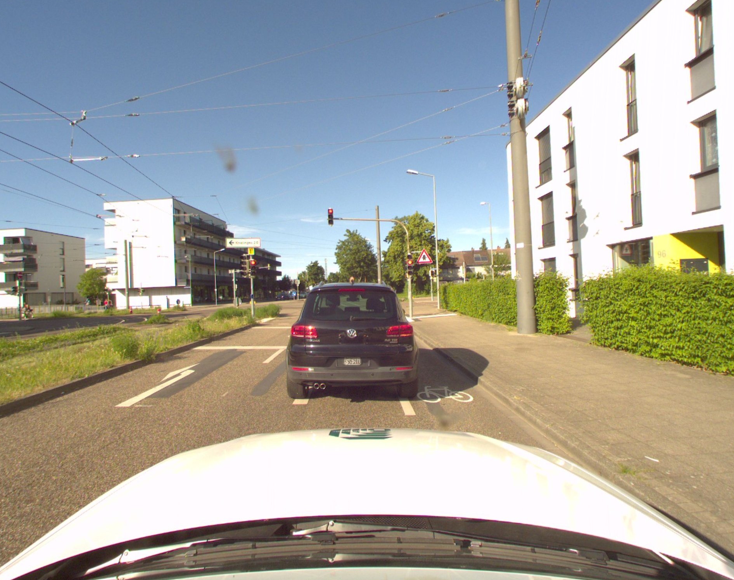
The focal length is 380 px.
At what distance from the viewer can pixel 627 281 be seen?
720cm

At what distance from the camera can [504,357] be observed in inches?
298

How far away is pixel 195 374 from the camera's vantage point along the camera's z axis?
690 centimetres

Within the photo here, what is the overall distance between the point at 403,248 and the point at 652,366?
153 feet

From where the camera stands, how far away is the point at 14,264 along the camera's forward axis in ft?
185

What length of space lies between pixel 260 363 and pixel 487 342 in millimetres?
5558

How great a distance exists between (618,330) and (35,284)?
7714cm

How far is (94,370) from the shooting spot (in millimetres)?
6717

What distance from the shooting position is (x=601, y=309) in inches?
318

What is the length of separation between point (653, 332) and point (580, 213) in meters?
9.12

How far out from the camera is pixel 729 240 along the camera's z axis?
355 inches

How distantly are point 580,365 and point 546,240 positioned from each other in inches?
491

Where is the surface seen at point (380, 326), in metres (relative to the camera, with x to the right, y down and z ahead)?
(0.16, 0.46, 4.80)

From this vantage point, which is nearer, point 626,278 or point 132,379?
point 132,379

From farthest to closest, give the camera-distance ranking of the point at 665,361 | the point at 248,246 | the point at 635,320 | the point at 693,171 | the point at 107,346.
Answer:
the point at 248,246 → the point at 693,171 → the point at 107,346 → the point at 635,320 → the point at 665,361

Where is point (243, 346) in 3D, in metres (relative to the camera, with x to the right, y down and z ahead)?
(-3.46, 1.54, 10.43)

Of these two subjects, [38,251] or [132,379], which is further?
[38,251]

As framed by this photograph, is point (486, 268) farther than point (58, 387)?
Yes

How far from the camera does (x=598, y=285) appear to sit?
8.11m

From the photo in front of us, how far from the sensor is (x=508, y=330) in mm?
11645

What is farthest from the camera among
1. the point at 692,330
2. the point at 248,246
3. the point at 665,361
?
the point at 248,246

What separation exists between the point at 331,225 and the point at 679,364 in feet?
51.0

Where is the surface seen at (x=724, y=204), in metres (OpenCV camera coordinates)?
(8.35, -2.00, 9.07)
